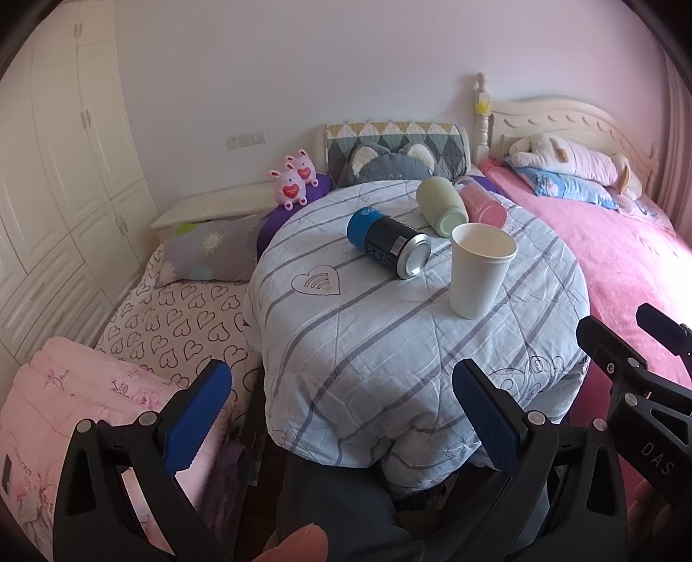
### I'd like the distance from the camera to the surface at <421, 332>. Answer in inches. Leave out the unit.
10.9

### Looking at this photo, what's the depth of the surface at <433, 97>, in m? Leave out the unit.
1.060

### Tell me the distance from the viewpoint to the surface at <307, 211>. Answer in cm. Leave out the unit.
53.6

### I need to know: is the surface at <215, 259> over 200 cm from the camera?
No.

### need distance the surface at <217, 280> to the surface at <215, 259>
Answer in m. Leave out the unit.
0.093

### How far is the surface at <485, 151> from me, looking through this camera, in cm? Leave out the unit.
114.3

